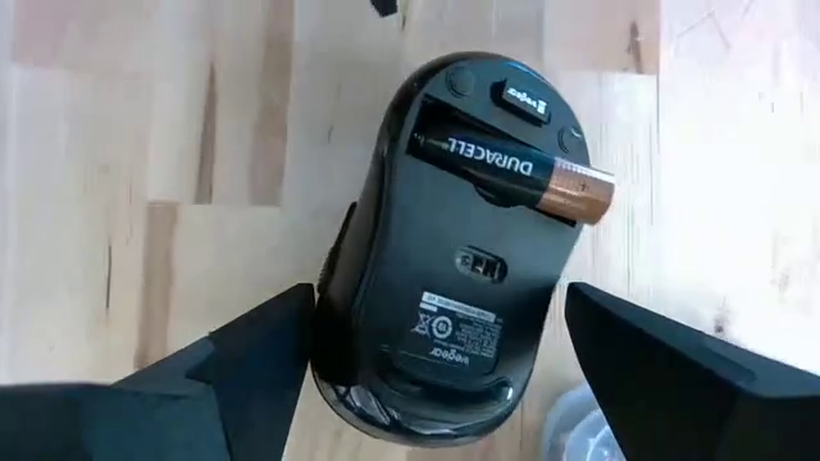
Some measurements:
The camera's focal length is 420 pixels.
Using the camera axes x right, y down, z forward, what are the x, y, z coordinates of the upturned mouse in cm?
[0.9, 0.3, 9.2]
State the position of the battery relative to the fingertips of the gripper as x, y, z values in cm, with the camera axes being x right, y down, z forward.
[1.3, -3.4, -1.4]
